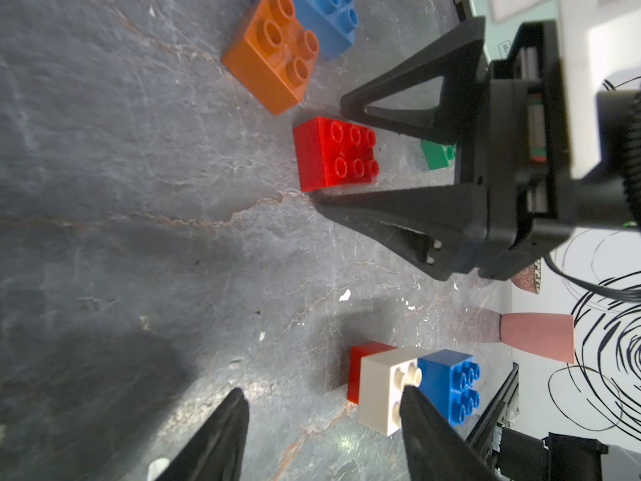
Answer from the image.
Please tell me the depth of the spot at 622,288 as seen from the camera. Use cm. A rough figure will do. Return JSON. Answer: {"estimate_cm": 55}
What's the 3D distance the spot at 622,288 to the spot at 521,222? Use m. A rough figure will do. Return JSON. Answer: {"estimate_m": 0.71}
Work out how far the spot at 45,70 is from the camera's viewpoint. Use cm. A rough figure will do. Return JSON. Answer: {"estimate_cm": 8}
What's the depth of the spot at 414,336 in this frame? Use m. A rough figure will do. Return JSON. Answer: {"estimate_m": 0.24}
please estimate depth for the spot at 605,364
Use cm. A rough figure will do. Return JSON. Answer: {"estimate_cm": 55}
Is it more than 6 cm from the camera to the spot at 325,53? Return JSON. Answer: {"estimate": true}
